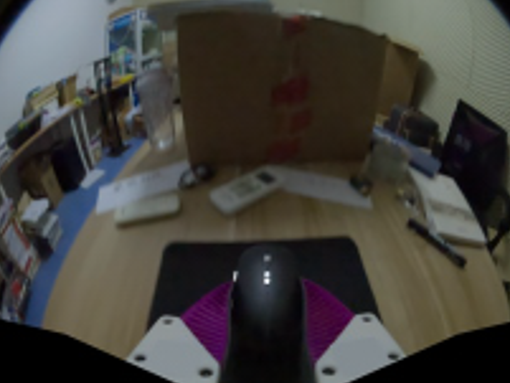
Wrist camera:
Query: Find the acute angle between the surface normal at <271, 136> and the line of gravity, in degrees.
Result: 88
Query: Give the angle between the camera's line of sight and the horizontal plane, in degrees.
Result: 37
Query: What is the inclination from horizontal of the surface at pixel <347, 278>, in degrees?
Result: 1
